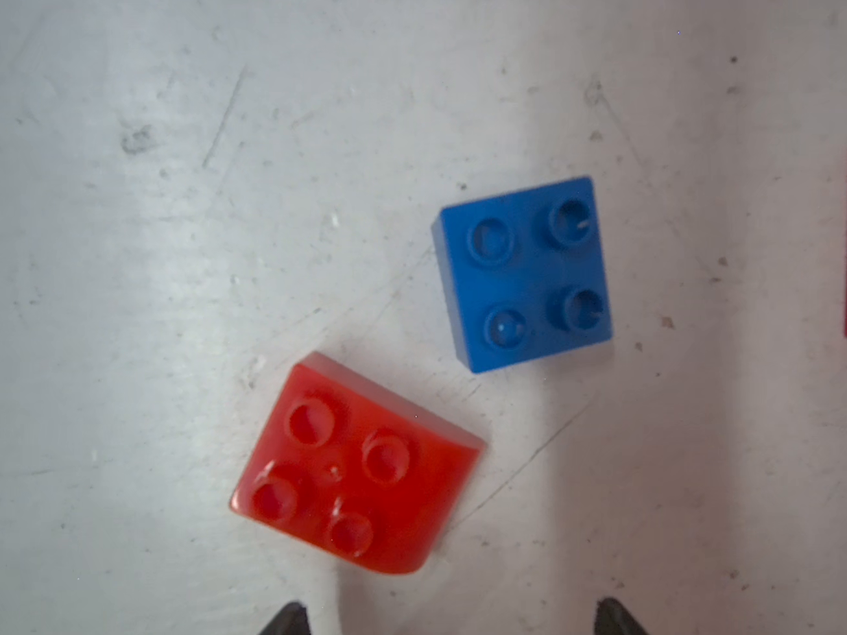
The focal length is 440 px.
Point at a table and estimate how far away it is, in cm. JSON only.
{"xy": [56, 257], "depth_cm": 9.5}
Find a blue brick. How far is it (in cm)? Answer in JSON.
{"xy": [525, 271], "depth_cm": 9.2}
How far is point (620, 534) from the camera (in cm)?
12.7
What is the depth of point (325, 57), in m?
0.10
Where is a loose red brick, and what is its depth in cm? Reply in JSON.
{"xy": [353, 467], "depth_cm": 9.3}
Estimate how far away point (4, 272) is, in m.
0.09
